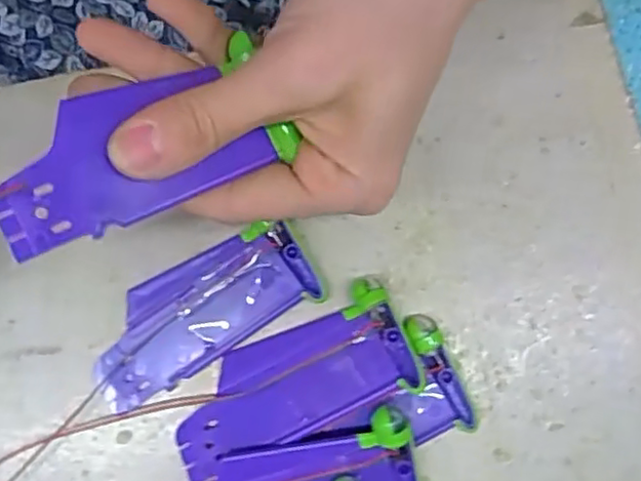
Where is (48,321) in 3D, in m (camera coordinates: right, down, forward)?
(-0.102, 0.030, 0.250)

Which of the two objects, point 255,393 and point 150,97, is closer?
point 150,97

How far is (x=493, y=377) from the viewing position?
0.814ft

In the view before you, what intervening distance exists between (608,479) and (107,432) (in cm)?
18.3

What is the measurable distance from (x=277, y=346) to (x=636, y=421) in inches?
5.27

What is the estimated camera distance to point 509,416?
0.810 feet

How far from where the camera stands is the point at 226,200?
202 millimetres

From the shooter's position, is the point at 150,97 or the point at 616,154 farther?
the point at 616,154

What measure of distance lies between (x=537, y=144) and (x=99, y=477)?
20.6cm

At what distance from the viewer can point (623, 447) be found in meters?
0.244

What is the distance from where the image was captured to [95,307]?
25.1cm

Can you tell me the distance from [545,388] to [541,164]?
3.33 inches

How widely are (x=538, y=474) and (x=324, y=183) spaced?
0.137 metres

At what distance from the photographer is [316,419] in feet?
0.774

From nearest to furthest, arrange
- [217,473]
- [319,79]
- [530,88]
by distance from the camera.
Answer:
[319,79], [217,473], [530,88]

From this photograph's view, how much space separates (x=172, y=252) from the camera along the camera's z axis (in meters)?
0.255

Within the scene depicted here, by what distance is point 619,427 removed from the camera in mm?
245

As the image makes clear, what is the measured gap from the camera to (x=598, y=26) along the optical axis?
10.30 inches

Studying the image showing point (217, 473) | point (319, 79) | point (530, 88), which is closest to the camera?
point (319, 79)

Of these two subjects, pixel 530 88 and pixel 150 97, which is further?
pixel 530 88

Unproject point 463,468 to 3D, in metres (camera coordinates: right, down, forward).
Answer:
(0.052, 0.083, 0.246)

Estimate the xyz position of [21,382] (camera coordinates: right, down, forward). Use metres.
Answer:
(-0.111, 0.052, 0.248)

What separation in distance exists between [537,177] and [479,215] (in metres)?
0.027
